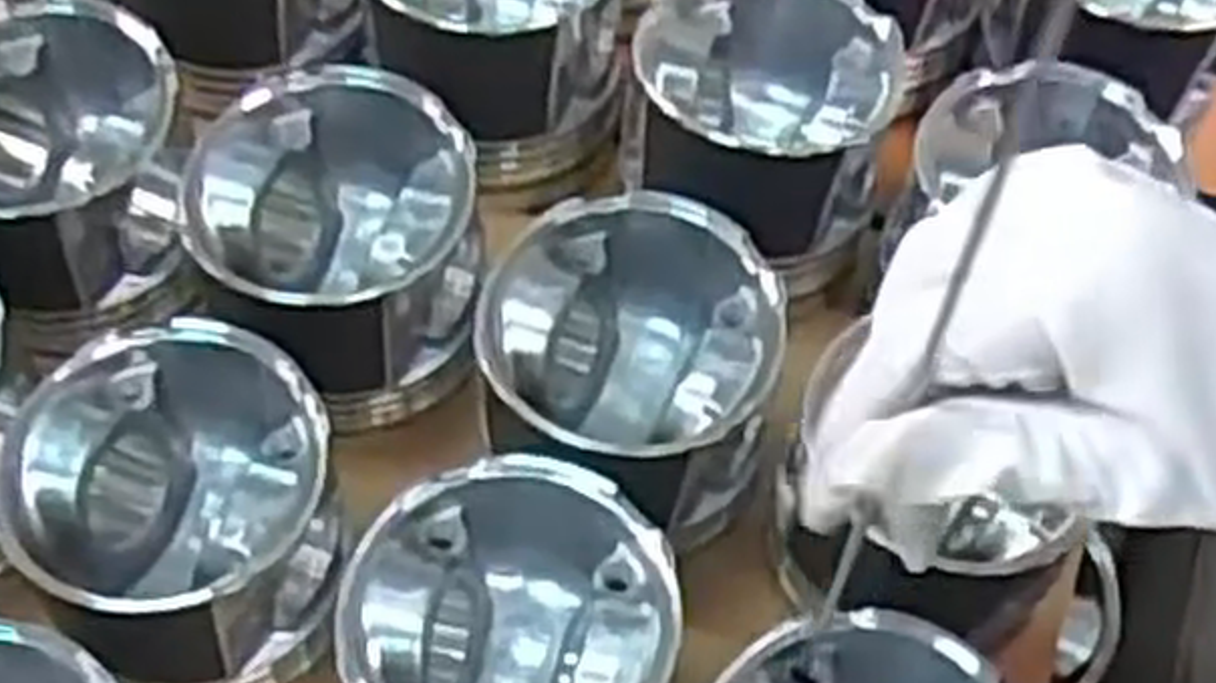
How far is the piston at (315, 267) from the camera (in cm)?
52.7
